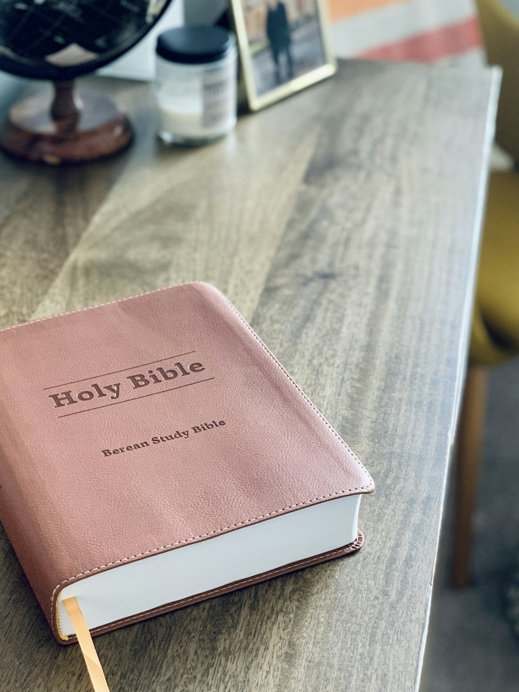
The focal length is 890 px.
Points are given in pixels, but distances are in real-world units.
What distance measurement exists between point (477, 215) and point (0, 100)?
1.82ft

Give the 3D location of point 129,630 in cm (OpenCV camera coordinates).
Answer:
(-7, 16, 49)

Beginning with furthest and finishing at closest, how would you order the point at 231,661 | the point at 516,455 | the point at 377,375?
the point at 516,455 > the point at 377,375 > the point at 231,661

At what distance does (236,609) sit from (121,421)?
129mm

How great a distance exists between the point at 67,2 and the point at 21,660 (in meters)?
0.55

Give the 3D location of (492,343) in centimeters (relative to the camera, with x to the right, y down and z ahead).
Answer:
(33, 0, 126)

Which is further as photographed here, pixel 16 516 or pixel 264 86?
pixel 264 86

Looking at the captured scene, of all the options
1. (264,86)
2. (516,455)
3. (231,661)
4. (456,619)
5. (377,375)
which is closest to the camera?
(231,661)

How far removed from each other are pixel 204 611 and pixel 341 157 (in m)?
0.58

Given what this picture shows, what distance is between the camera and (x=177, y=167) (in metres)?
0.92

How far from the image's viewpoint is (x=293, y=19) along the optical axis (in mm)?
1044

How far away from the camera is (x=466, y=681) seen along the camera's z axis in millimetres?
1325

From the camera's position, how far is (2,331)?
0.61 meters

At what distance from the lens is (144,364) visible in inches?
22.9

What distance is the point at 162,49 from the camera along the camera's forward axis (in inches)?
35.3

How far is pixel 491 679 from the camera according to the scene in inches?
52.3

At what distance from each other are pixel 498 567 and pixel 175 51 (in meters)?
1.01

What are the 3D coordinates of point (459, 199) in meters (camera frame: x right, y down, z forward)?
(0.20, -0.15, 0.88)

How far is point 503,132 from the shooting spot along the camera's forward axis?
153 centimetres

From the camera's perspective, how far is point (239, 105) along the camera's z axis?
1029mm

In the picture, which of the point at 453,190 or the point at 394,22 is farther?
the point at 394,22

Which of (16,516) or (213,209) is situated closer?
(16,516)

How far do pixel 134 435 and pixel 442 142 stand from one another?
1.97ft
